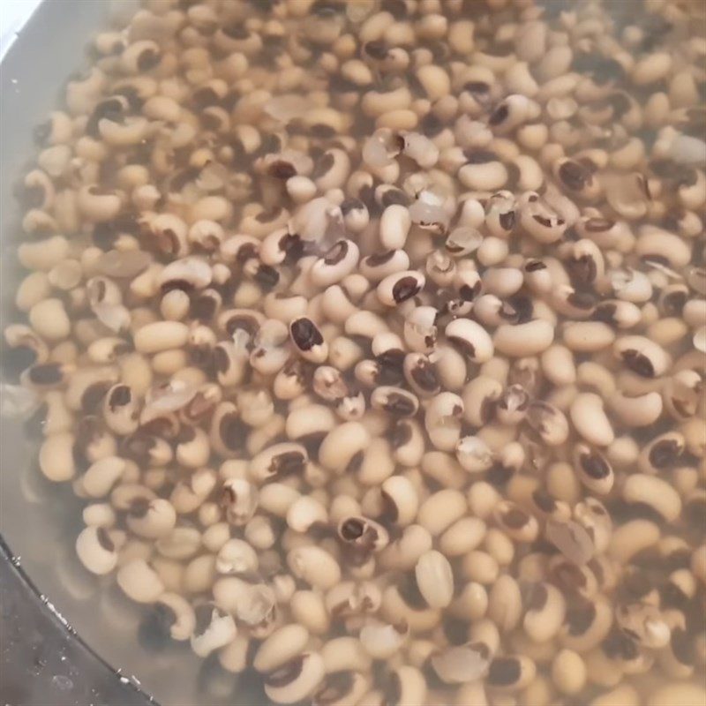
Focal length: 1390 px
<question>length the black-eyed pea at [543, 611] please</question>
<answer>0.4 inches</answer>
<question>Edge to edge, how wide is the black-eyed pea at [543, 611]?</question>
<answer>0.3 inches</answer>
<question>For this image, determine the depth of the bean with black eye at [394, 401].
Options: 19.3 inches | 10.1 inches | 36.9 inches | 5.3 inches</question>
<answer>10.1 inches</answer>
